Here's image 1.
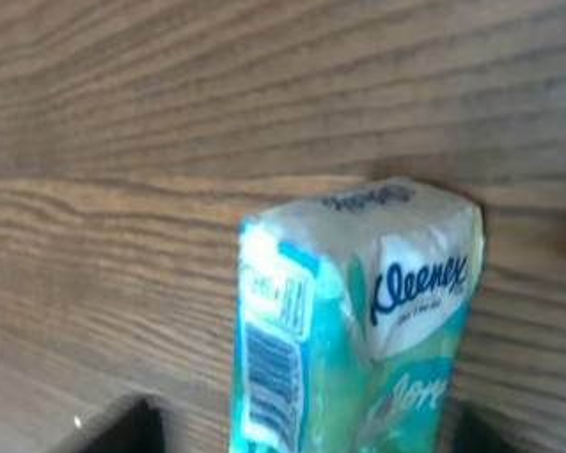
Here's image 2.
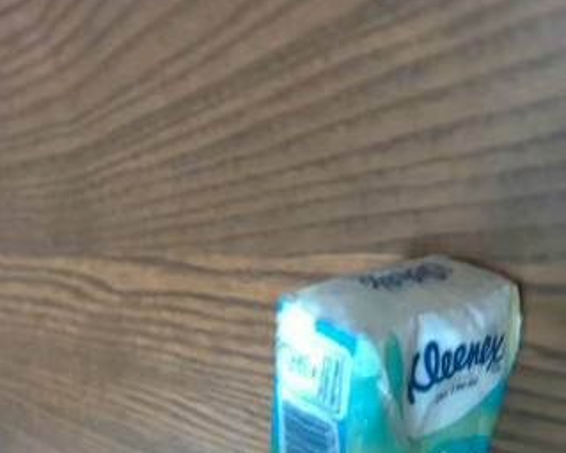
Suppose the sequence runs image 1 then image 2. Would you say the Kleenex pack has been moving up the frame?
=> No
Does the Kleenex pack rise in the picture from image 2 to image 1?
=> Yes
